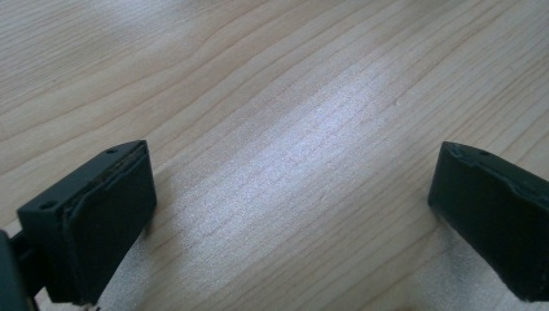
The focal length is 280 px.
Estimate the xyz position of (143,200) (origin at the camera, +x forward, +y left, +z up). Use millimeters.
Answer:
(79, 37, -12)

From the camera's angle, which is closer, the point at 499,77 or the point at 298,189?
the point at 298,189

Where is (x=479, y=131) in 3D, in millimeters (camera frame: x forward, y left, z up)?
(109, -80, 9)

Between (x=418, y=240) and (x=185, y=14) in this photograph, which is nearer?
(x=418, y=240)

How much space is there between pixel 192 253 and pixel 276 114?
0.190 feet

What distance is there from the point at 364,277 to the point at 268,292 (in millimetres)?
30

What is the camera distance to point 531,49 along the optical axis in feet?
0.41

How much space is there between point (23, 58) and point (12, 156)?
45 millimetres

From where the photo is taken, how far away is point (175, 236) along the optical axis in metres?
0.09

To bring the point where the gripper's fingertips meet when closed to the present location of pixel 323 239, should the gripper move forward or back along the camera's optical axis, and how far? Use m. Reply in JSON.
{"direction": "back", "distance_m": 0.019}

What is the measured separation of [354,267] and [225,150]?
0.06 metres

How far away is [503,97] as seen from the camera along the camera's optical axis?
0.12 metres

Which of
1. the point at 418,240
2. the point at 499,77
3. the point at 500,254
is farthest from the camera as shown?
the point at 499,77

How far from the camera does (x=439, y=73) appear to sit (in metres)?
0.12

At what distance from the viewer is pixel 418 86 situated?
0.12 metres

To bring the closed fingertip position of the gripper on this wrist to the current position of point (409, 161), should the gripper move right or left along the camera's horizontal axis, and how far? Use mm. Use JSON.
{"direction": "right", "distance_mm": 40}

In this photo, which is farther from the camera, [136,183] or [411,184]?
[411,184]

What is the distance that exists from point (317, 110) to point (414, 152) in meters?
0.04

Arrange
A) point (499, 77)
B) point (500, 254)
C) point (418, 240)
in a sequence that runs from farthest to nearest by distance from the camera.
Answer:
point (499, 77)
point (418, 240)
point (500, 254)

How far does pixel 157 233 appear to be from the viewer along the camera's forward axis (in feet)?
0.30

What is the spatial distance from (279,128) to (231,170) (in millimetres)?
24

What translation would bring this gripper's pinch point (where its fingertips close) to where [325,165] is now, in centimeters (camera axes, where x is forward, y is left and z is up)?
(-0.9, -0.9, -0.2)

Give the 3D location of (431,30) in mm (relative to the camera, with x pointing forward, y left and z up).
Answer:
(129, -73, 58)

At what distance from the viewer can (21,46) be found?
4.74 inches

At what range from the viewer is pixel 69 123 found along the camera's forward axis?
0.11m

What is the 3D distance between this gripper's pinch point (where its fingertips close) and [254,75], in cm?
4.0

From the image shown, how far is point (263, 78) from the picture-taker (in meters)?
0.12
